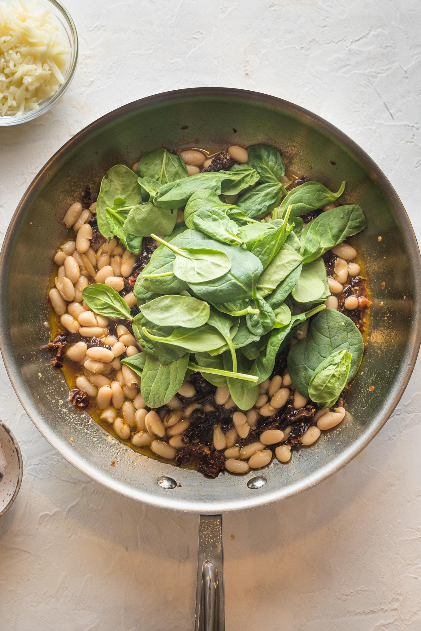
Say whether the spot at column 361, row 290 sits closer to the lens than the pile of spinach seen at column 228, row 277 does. no
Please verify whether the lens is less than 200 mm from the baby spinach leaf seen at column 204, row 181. no
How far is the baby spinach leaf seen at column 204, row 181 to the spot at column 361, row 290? 149 mm
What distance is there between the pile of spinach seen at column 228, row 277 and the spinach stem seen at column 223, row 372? 65 mm
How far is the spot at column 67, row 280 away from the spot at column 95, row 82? 158 mm
